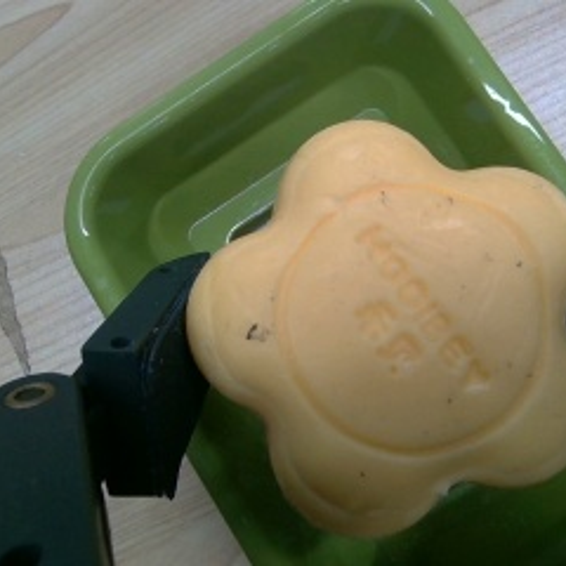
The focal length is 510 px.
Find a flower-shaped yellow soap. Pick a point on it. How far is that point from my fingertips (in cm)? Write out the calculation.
Where the fingertips would meet: at (369, 317), depth: about 11.4 cm
Flower-shaped yellow soap: at (378, 312), depth: about 6.8 cm
Forward = object depth - fingertip depth = 6.8 - 11.4 = -4.6 cm
Right of the fingertips: about -0.3 cm
Down from the fingertips: about -0.4 cm
Total distance = sqrt(forward^2 + right^2 + down^2) = sqrt((-4.6)^2 + (-0.3)^2 + (-0.4)^2) = 4.6 cm
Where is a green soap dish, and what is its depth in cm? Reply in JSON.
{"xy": [383, 60], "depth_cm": 11.7}
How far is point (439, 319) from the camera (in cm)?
6.8
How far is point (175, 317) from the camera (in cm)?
7.7
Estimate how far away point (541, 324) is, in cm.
7.1
